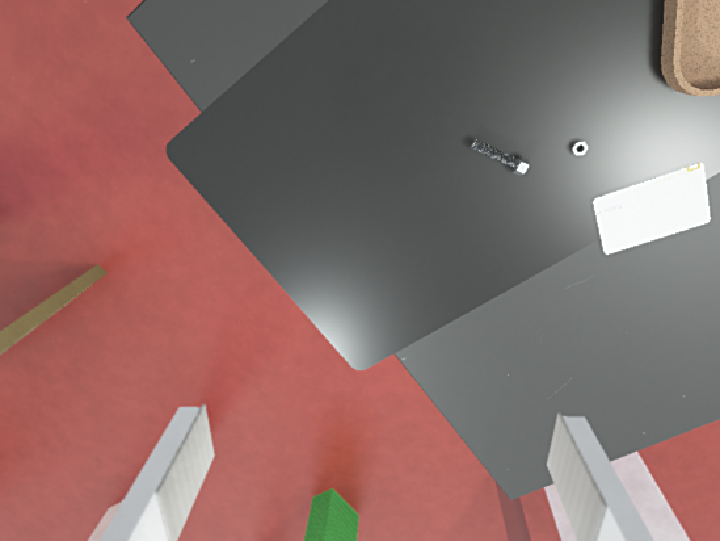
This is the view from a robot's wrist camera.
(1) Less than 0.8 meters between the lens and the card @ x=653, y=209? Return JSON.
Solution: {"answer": true}
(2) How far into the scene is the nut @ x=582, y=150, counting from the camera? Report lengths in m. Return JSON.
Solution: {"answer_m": 0.362}
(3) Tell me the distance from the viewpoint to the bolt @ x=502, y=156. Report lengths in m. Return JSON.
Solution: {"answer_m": 0.363}
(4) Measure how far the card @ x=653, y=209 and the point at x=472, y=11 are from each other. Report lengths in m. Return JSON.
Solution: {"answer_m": 0.220}
